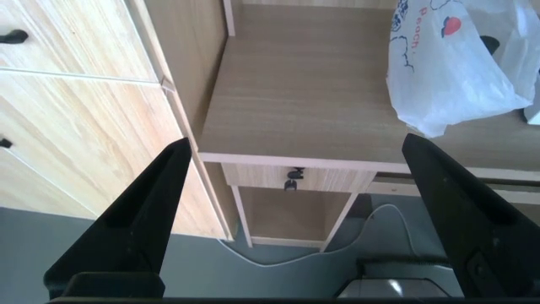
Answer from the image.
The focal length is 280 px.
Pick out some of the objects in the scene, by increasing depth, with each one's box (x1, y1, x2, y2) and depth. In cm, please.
- wooden cabinet: [0, 0, 158, 82]; 34.7 cm
- white plastic bag: [386, 0, 540, 137]; 38.4 cm
- wooden cabinet: [0, 148, 95, 219]; 86.8 cm

